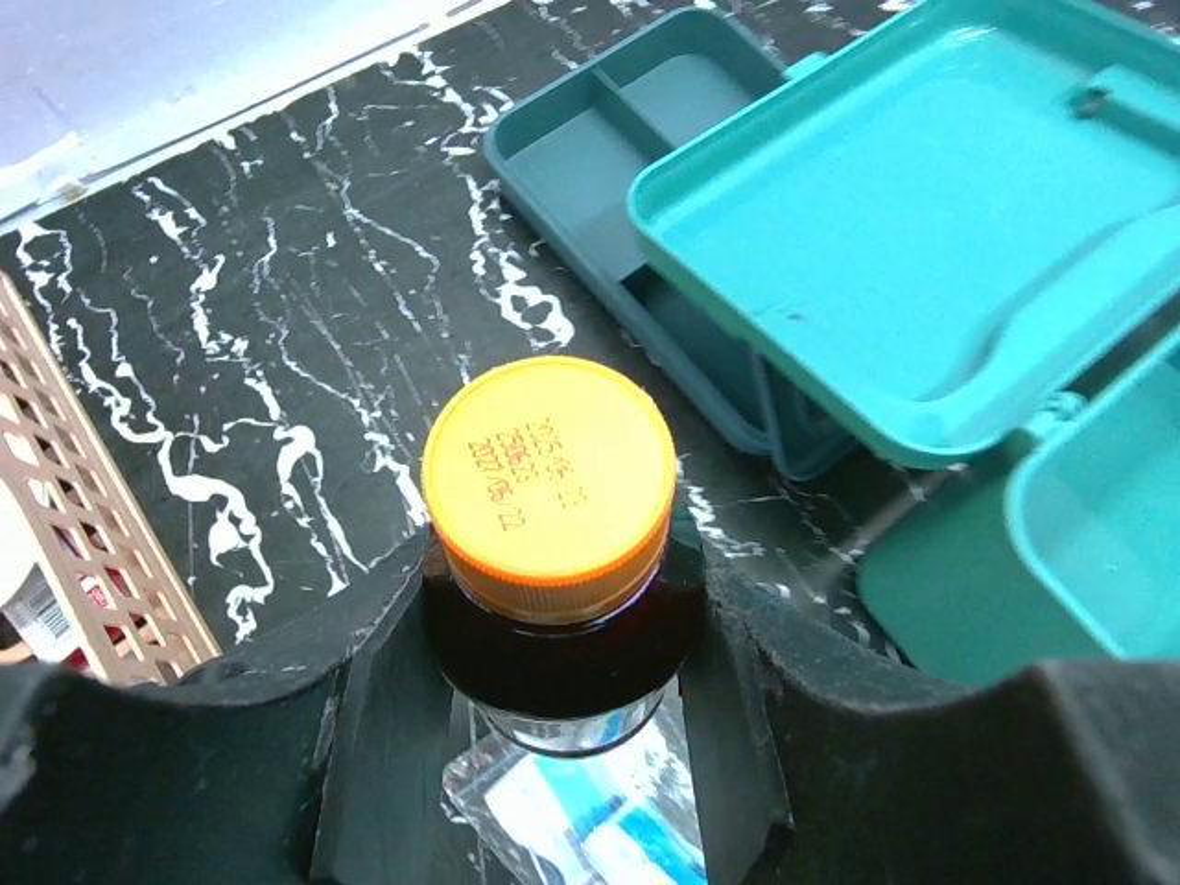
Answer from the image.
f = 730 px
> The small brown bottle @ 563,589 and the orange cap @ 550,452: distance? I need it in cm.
1.5 cm
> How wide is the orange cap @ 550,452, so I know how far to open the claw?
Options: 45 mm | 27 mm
27 mm
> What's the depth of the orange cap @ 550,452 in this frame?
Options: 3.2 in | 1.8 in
3.2 in
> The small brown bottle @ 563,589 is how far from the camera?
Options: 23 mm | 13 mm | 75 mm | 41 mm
75 mm
